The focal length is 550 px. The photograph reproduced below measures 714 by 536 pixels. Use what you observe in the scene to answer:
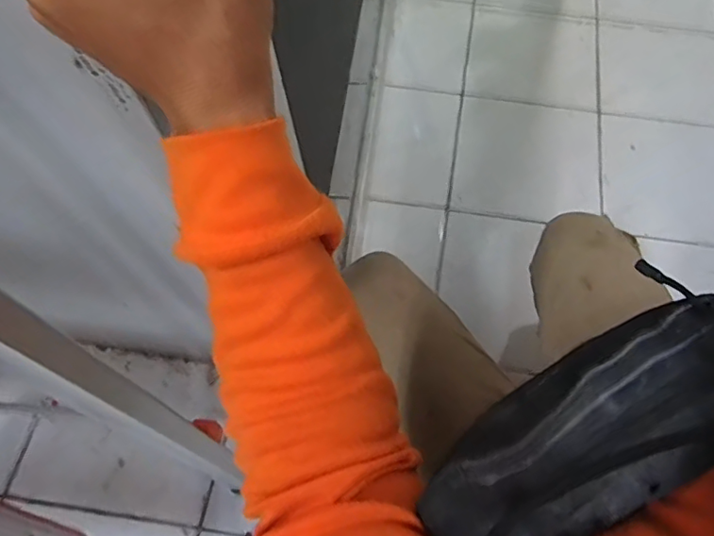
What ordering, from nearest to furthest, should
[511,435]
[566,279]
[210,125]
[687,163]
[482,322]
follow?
1. [210,125]
2. [511,435]
3. [566,279]
4. [482,322]
5. [687,163]

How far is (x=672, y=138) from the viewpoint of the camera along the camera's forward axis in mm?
1089

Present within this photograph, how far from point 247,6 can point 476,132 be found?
951mm

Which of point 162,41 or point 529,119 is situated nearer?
point 162,41

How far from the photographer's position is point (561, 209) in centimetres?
103.9

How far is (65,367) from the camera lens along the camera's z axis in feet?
1.355

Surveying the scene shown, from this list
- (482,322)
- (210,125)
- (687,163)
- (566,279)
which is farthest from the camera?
(687,163)

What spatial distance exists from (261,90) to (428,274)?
0.764 metres

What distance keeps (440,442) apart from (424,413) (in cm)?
3.0

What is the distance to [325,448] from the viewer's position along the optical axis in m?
0.297

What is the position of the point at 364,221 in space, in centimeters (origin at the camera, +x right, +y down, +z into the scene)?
(1.6, -8.5, 100.5)

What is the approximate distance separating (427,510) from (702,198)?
3.310ft

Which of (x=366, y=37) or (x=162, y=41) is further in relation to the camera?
(x=366, y=37)

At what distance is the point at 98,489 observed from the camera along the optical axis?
901 millimetres

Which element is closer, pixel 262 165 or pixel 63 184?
pixel 262 165

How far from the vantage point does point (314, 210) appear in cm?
28.2

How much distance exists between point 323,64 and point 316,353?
472 millimetres

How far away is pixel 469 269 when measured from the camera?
100.1 centimetres

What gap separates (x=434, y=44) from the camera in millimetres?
1270

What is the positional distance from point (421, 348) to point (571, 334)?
0.222m

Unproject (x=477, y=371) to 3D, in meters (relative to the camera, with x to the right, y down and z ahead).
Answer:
(0.130, 0.110, 0.590)

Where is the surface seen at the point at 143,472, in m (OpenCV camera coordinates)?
(-0.324, 0.313, 0.913)

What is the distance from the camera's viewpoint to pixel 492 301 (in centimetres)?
97.5
